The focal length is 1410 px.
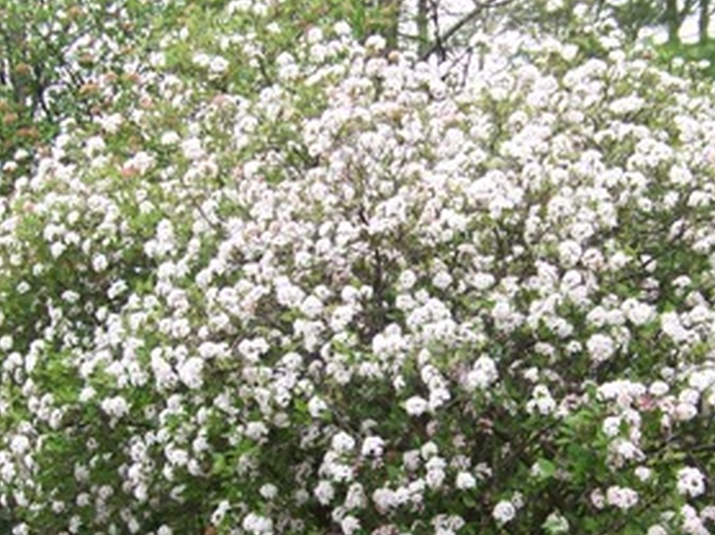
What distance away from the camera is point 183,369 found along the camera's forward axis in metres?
5.03

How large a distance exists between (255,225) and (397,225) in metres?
0.62

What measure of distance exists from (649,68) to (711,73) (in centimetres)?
309

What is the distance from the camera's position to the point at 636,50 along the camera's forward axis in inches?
270

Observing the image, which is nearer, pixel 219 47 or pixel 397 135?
pixel 397 135

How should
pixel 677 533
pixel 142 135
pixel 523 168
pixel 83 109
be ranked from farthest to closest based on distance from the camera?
pixel 83 109 > pixel 142 135 > pixel 523 168 > pixel 677 533

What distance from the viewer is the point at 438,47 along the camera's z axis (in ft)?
38.4

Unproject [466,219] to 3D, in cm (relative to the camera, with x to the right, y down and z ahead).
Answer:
(39, -17, 505)

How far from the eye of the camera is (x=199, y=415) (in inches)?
207

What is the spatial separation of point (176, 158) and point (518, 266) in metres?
2.31

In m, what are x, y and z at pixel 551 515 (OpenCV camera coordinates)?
(0.66, 0.84, 4.72)

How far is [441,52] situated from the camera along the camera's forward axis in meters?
12.0

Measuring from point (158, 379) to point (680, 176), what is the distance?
208 cm

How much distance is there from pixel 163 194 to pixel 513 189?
2.00 meters

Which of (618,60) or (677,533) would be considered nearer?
(677,533)

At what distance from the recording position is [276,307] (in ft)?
17.6

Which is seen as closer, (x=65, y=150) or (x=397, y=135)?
(x=397, y=135)

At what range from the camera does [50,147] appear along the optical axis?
931cm

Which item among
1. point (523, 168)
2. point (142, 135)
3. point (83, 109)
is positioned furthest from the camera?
point (83, 109)

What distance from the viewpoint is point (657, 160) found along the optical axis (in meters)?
5.19

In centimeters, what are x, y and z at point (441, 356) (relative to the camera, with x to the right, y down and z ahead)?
(28, 30, 475)

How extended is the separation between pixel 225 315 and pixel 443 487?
41.6 inches

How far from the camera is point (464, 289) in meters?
5.12
